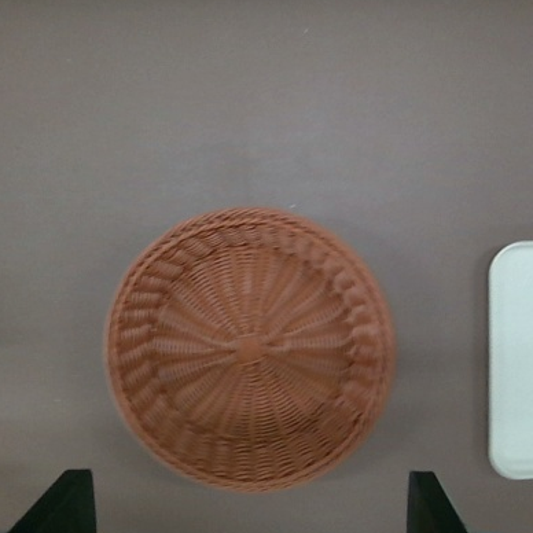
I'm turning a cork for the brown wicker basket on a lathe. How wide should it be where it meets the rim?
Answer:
27.3 cm
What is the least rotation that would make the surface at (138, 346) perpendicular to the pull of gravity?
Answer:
55°
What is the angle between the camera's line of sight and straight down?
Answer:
4°
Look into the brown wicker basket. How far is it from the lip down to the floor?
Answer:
4.7 cm
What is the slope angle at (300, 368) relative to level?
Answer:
1°
